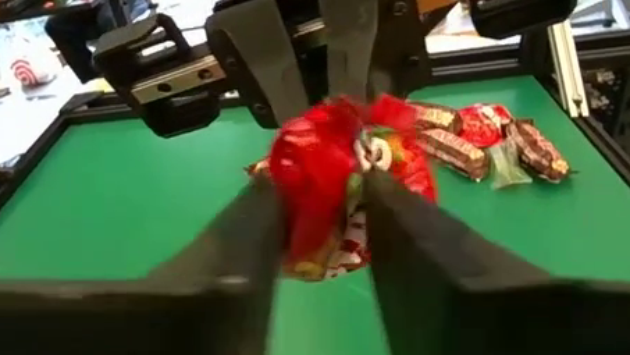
[request] Sweeping the brown candy bar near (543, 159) away from the red candy wrapper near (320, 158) means moving it which way in the image, right or left?
Options: right | left
[reply] right
[request] Which side of the image centre has room free of the brown candy bar, left or right?
Options: right | left
[reply] left
